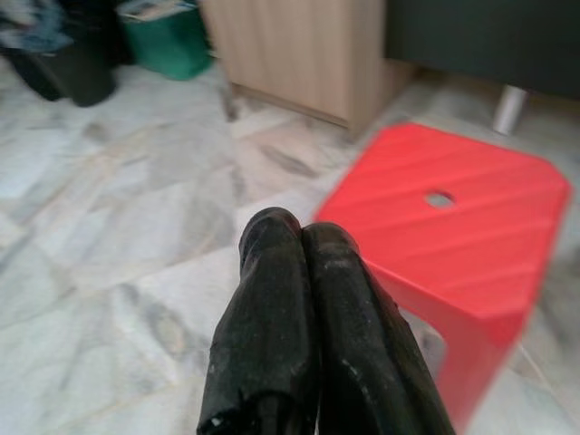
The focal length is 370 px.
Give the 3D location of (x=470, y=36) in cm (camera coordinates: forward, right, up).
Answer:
(90.7, 46.1, 44.2)

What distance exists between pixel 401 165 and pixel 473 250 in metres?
0.159

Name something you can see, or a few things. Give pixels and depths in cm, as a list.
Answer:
- stool (462, 236): 43.4 cm

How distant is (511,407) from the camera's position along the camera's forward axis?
2.332ft

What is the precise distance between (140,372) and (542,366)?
887mm

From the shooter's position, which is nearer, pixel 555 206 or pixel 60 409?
pixel 555 206

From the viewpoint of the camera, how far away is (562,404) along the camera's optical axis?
2.308 ft

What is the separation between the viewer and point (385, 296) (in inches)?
2.70

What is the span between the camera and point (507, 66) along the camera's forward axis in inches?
35.65

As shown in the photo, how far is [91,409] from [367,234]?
78.4 centimetres

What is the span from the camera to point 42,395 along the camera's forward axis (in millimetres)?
870

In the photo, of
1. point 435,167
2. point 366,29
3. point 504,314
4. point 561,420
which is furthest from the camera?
point 366,29

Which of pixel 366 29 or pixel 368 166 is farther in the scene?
pixel 366 29

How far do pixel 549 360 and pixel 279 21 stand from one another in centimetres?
107.1

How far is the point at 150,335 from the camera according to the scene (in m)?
0.916

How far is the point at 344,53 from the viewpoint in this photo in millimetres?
981

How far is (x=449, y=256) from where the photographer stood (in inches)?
16.59

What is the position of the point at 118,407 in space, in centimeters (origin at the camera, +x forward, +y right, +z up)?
(82.4, -38.1, -43.9)
